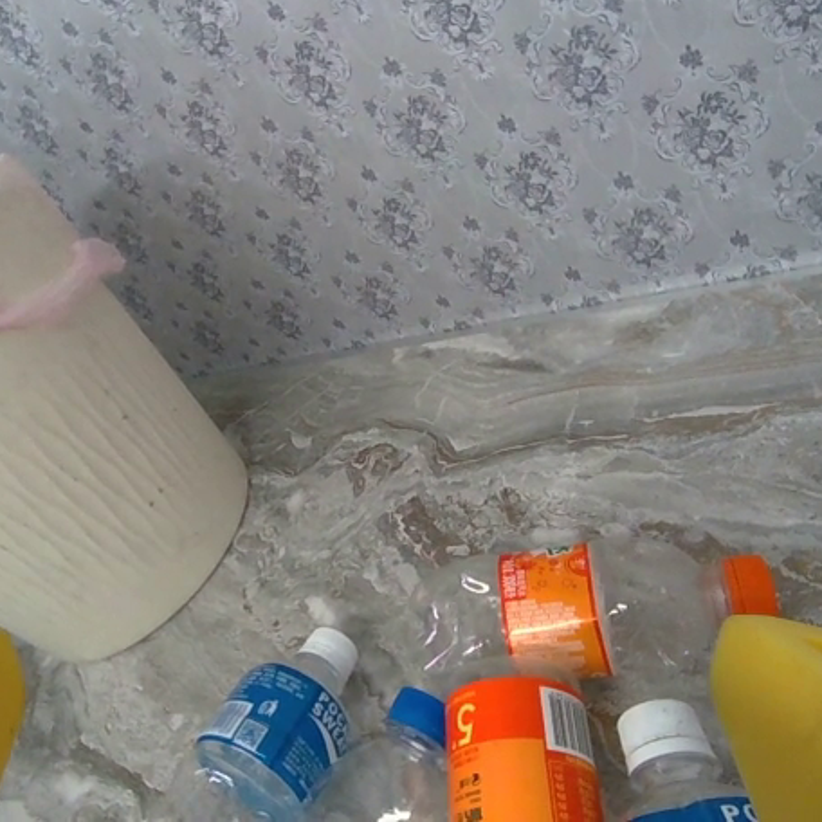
<question>The orange-labelled bottle sits on which side of the fingers, left or right?</question>
<answer>right</answer>
<question>left or right for the bin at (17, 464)</question>
<answer>left</answer>
<question>Does the robot need to move its hand up or down, as its camera sees things, to point at the orange-labelled bottle?</question>
<answer>down</answer>
